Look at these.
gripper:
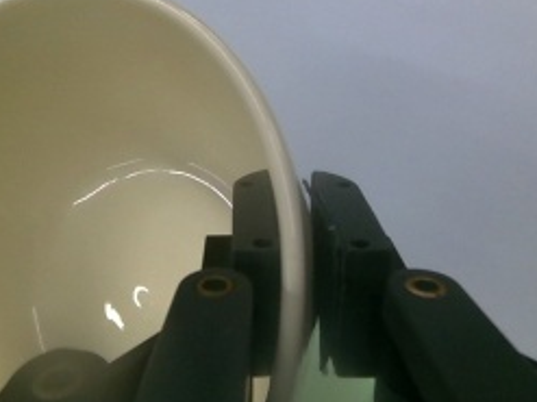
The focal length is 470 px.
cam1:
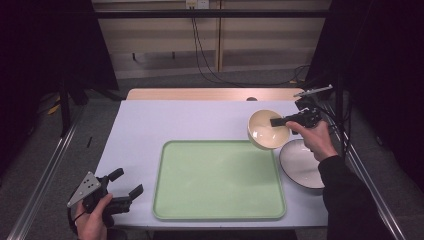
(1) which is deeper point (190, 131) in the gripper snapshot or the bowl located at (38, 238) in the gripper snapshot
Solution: the bowl located at (38, 238) in the gripper snapshot
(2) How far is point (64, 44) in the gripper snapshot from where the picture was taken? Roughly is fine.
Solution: 120 millimetres
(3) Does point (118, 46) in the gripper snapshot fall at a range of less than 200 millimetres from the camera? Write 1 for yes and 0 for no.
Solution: 1
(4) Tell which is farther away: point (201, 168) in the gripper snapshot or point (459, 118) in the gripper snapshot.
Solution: point (459, 118) in the gripper snapshot
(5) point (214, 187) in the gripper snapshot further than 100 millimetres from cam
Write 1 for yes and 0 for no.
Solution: 1
